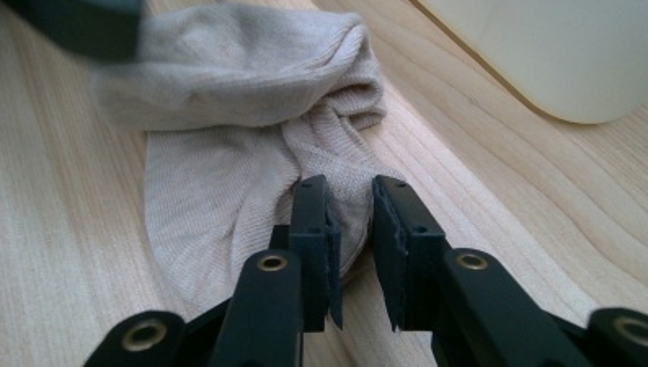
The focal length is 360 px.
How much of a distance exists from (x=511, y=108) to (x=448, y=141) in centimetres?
3.4

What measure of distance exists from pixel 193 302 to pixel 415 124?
10.0 centimetres

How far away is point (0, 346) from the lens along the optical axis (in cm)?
9.6

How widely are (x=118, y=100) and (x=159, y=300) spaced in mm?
59

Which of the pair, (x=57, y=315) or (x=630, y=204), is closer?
(x=57, y=315)

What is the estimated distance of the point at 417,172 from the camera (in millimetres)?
129

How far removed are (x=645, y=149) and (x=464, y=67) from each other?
0.076 meters

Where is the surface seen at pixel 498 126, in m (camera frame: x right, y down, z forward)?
(0.069, -0.023, 0.141)

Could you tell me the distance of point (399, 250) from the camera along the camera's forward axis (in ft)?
0.223

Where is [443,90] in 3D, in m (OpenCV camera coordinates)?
(0.050, -0.039, 0.148)

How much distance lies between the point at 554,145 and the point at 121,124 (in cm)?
15.8

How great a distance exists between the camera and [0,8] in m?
0.156

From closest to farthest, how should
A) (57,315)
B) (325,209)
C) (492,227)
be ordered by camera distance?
(325,209) < (57,315) < (492,227)

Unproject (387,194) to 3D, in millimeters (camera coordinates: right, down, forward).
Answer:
(15, 3, 83)

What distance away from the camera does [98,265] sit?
10.7 centimetres

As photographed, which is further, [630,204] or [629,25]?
[630,204]

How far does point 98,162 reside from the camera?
124mm

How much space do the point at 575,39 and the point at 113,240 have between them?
163mm

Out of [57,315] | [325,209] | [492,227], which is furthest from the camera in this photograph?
[492,227]

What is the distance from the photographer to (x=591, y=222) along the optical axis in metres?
0.123

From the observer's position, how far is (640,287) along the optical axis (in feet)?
0.372

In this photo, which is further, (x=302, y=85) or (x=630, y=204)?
(x=630, y=204)

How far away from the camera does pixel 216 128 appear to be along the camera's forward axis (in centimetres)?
11.7
